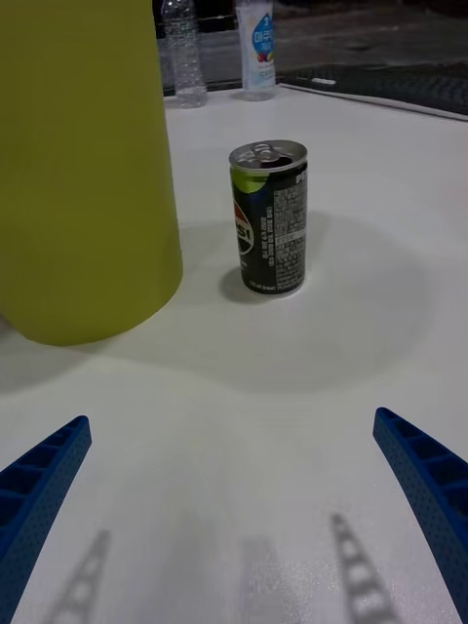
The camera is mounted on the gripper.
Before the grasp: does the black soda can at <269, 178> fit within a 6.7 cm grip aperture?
yes

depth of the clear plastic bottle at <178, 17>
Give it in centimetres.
66.7 cm

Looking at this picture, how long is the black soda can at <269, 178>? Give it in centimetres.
11.1 cm

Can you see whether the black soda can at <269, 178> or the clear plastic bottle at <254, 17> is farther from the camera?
the clear plastic bottle

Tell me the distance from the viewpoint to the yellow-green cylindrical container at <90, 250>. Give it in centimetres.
24.3 cm

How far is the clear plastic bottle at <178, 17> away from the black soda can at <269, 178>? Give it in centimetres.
62.5 cm

